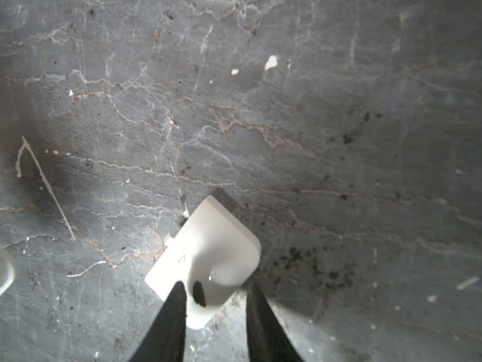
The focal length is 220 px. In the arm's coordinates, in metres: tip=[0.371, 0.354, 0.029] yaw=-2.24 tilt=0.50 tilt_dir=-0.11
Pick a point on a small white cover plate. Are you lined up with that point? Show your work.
Small white cover plate: at (214, 239)
Going straight down, the gripper lands at: (216, 287)
Gap right in the image ≈ -0.002 m
Gap up in the image ≈ 0.020 m
Image right, in the arm's axes = (cos(yaw), sin(yaw)) = (cos(-2.24), sin(-2.24)) = (-0.620, -0.784)
Image up, in the arm's axes = (-sin(yaw), cos(yaw)) = (0.784, -0.620)
Move = gap right · image right + gap up · image up = -0.002 · (-0.620, -0.784) + 0.020 · (0.784, -0.620) = (0.017, -0.011) m
Target = tip + move = (0.371, 0.354) + (0.017, -0.011) = (0.388, 0.343) m
Length of the move = √(0.017² + (-0.011)²) = 0.02025 m
Lined up (within 0.02 m)? 0.02025 ≥ 0.02, so no
